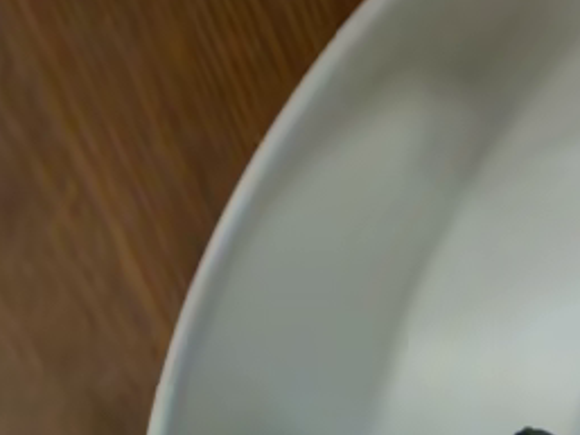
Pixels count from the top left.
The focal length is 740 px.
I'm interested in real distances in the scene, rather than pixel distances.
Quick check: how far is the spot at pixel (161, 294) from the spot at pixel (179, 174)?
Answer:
2 centimeters
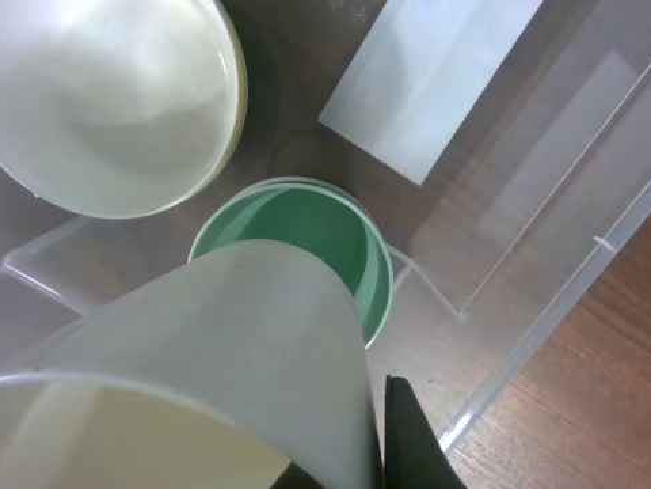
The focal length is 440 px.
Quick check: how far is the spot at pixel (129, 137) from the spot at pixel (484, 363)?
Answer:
26 centimeters
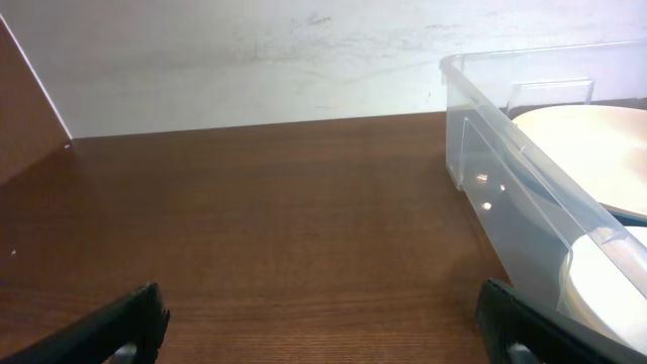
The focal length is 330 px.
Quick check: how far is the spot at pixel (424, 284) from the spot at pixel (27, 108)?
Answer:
70 centimeters
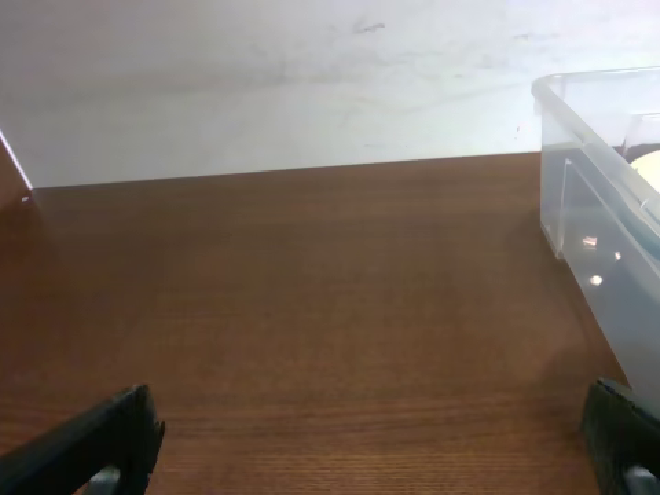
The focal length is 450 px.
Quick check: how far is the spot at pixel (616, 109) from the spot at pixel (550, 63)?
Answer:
17 centimeters
